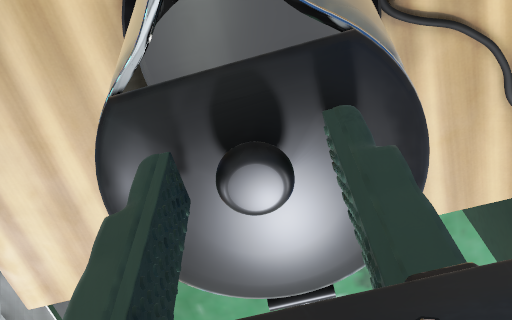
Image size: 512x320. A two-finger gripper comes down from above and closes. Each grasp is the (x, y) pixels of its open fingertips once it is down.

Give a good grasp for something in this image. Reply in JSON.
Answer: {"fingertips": [[184, 162], [328, 160]]}

